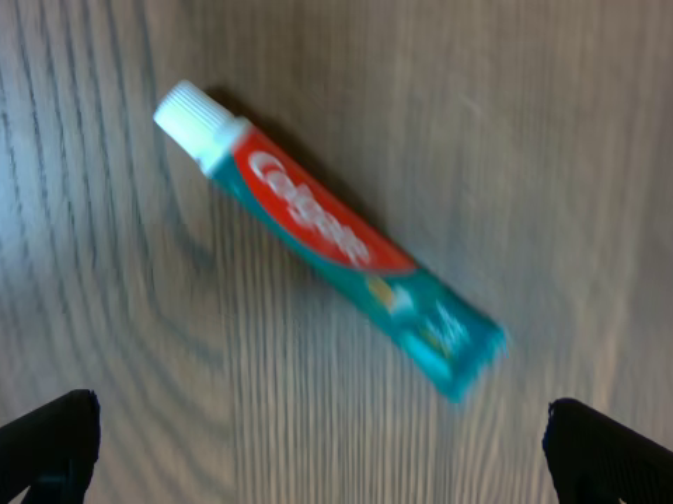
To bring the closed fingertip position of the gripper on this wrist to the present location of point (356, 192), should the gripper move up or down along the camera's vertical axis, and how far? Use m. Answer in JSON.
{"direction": "up", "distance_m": 0.055}

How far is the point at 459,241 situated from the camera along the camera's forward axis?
0.558 feet

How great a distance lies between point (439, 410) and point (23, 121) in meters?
0.182

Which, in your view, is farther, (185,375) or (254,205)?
(185,375)

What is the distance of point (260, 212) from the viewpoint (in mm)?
139

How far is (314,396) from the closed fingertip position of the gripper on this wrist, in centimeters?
8.4

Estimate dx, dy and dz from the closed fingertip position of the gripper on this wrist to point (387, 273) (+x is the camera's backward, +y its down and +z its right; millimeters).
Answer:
(-52, -27, 20)

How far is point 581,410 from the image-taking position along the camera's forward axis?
0.281ft

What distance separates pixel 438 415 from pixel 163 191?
13.6 centimetres

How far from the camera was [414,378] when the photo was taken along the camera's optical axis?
0.591 ft

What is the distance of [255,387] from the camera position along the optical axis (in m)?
0.171

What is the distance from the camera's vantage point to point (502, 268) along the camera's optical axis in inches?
6.89

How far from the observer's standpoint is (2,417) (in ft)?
0.525

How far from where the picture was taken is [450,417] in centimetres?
18.7

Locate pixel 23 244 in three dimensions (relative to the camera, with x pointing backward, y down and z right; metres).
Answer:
(-0.148, -0.003, -0.105)

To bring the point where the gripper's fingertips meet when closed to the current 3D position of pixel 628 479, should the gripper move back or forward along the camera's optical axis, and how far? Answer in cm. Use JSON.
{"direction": "back", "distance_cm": 2.4}

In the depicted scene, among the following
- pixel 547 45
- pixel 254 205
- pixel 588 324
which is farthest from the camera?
pixel 588 324

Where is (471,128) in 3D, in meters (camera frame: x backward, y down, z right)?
(-0.161, -0.044, 0.048)

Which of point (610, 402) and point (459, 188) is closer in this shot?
point (459, 188)

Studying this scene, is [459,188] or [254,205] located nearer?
[254,205]

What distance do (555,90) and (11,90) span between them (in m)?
0.181

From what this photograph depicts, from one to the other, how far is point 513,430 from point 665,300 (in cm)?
8.2

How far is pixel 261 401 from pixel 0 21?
0.496 feet

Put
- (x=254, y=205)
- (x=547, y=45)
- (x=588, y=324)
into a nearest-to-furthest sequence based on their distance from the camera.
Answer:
1. (x=254, y=205)
2. (x=547, y=45)
3. (x=588, y=324)

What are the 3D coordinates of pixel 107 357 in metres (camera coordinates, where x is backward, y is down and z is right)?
(-0.161, 0.038, -0.083)

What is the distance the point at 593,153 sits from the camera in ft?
0.558

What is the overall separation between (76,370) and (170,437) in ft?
0.140
